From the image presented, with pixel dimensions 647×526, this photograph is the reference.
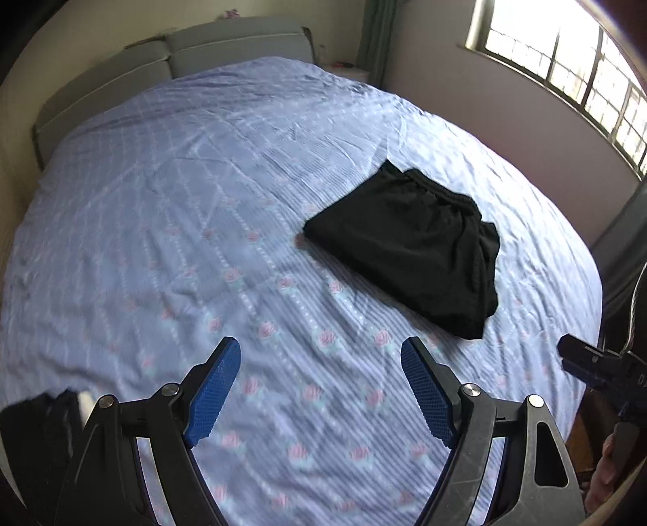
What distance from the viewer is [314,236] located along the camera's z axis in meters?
0.330

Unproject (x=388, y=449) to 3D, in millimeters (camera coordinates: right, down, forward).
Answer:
(71, 182, 204)

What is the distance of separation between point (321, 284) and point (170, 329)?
194 millimetres

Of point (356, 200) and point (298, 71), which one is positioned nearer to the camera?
point (356, 200)

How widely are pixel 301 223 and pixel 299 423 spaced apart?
26.2 cm

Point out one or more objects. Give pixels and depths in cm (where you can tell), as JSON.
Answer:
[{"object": "blue flowered bedsheet", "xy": [202, 227], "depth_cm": 33.8}, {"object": "window", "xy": [578, 57]}, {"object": "grey headboard", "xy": [170, 61]}]

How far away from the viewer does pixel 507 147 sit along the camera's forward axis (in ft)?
3.551

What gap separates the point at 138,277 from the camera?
0.930ft

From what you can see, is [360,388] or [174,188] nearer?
[360,388]

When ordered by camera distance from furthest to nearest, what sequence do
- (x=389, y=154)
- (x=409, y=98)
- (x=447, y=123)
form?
(x=409, y=98) → (x=447, y=123) → (x=389, y=154)

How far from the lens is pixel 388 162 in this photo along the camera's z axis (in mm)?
443

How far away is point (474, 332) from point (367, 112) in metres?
0.709

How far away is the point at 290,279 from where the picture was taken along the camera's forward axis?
0.995 feet

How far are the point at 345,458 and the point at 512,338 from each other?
28.8 centimetres

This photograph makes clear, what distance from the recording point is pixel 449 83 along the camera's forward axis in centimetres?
113.6

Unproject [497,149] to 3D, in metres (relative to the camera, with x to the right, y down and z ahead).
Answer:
(1.147, -0.805, 1.156)

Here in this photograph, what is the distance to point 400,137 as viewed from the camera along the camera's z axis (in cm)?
56.4

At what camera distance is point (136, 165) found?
0.438 m
